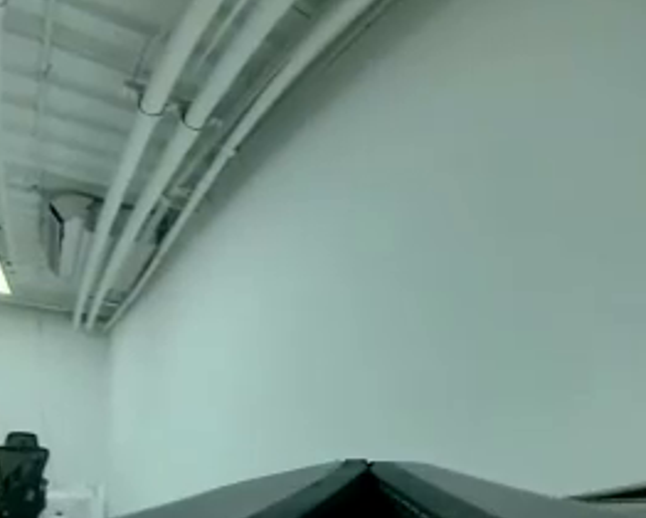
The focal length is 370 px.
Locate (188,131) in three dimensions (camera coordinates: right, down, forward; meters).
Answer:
(-0.510, -0.483, 1.359)

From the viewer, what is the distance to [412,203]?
91.5 cm

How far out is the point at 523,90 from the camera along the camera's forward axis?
71.8cm

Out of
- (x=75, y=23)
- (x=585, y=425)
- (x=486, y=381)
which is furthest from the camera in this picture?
(x=75, y=23)

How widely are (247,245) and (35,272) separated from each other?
2441 mm

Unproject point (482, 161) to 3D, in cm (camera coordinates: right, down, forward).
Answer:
(35.2, -22.3, 77.8)

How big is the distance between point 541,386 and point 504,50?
75.8 centimetres

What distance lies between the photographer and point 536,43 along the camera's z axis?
702 millimetres

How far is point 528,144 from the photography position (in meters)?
0.70

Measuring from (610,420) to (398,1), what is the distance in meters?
1.31

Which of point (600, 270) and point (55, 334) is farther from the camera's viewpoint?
point (55, 334)

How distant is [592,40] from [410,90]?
0.49m

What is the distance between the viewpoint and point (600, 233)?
571 millimetres

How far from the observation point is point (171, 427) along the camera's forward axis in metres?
1.89

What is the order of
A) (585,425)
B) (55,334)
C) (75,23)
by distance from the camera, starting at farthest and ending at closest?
1. (55,334)
2. (75,23)
3. (585,425)

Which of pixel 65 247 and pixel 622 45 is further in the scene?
pixel 65 247

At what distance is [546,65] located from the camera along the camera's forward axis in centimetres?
68.1

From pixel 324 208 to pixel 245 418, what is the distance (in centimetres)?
83.6

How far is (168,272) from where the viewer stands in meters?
2.22

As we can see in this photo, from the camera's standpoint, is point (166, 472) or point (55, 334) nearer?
point (166, 472)

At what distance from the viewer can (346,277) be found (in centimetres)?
105.3

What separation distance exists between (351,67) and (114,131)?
1.24 m

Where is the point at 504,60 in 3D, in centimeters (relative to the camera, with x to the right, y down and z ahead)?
(41.4, -47.4, 76.4)
